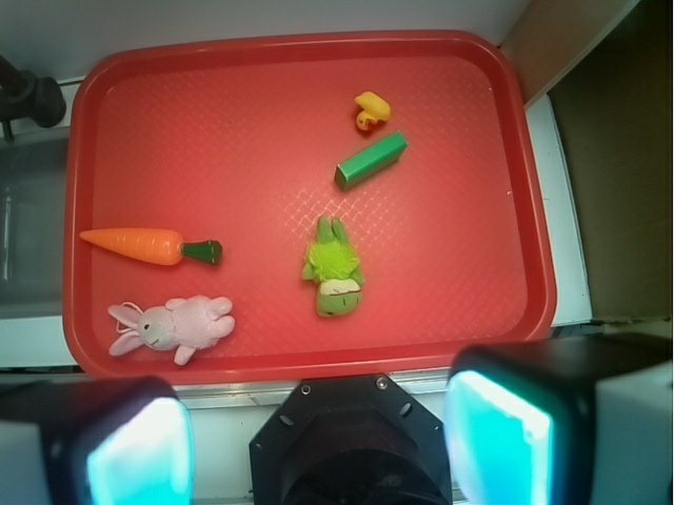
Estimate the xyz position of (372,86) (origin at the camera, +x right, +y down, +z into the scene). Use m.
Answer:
(0.046, -0.151, 0.302)

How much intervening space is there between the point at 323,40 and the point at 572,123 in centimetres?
22.9

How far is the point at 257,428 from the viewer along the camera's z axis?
27.6cm

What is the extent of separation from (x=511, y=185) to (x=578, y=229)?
0.243 ft

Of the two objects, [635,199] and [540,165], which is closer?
[635,199]

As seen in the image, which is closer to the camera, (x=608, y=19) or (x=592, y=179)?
(x=608, y=19)

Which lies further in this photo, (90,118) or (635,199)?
(90,118)

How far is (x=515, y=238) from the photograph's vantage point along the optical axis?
0.291m

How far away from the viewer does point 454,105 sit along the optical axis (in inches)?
11.87

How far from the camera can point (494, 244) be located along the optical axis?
0.289 meters

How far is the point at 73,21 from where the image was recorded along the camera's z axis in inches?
10.14

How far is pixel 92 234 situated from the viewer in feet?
0.919

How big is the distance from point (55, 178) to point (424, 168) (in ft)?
1.088

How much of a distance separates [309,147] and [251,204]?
0.069 meters

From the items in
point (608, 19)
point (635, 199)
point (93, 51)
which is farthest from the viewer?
point (93, 51)

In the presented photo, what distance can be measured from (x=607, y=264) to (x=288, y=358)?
27.2 centimetres

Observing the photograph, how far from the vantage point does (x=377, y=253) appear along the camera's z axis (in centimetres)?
28.7

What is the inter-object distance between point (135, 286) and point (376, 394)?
212 mm

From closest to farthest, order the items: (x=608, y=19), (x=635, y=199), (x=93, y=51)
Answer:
(x=608, y=19)
(x=635, y=199)
(x=93, y=51)

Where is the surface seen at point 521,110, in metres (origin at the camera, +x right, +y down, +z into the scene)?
(0.175, -0.127, 0.290)

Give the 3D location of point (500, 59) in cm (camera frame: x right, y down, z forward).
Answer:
(16.1, -17.7, 29.6)

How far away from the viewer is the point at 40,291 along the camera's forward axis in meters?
0.293

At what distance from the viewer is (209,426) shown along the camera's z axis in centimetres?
27.5
